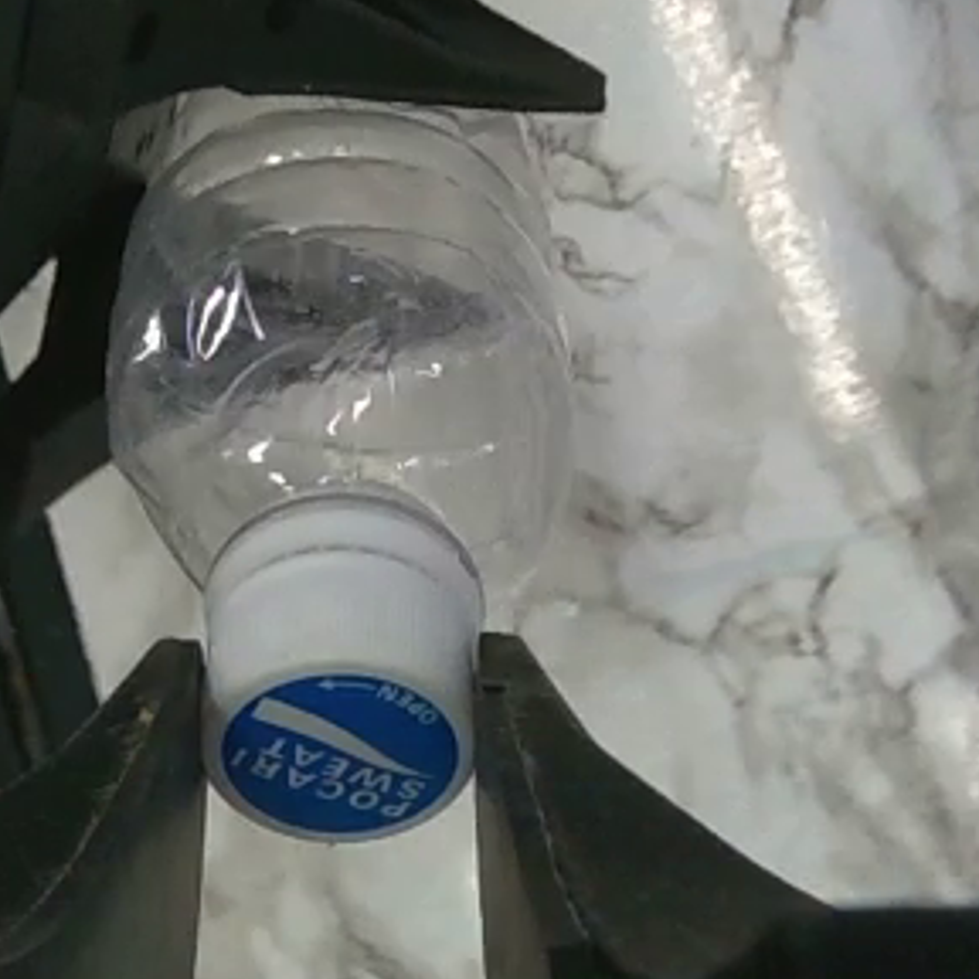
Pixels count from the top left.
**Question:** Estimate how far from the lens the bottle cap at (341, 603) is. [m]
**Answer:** approx. 0.13 m

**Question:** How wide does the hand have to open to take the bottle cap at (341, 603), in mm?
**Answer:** approx. 25 mm

